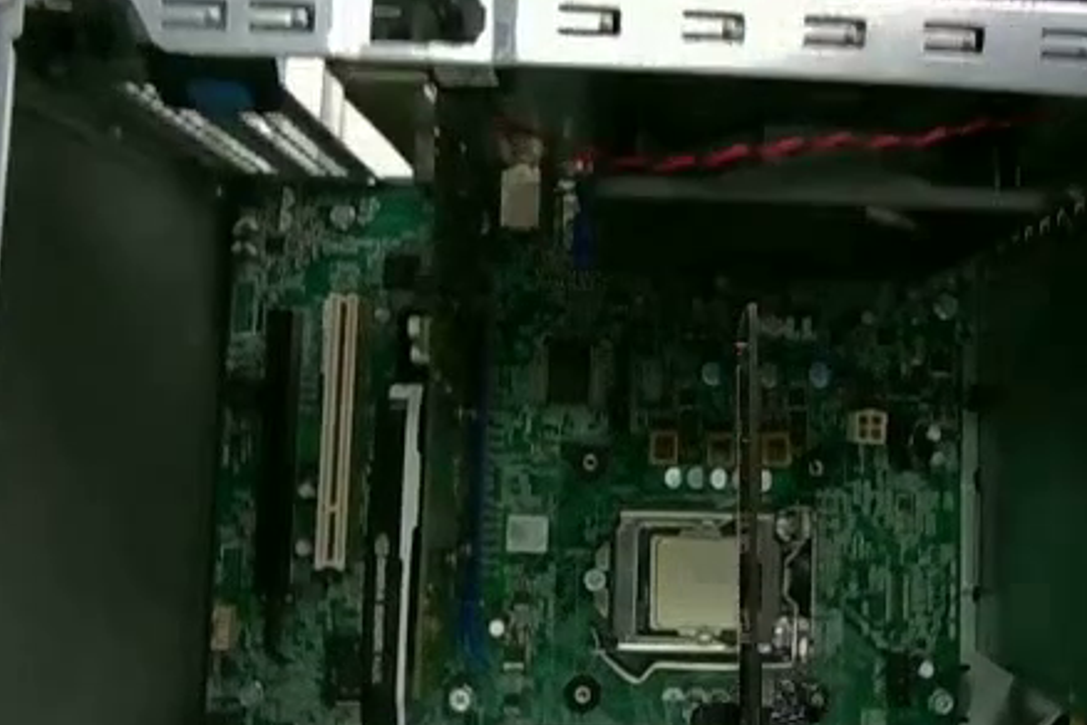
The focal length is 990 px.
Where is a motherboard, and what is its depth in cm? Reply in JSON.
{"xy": [413, 669], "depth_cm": 24.8}
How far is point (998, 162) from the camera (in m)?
0.192
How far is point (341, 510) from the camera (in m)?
0.305
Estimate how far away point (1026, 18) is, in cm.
18.0
